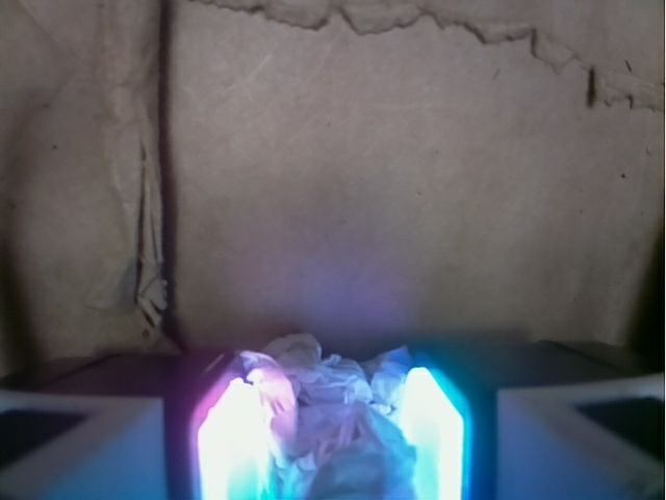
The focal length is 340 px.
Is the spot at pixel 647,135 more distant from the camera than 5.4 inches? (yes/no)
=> no
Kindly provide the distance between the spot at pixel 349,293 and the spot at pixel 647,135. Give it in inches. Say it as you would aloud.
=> three inches
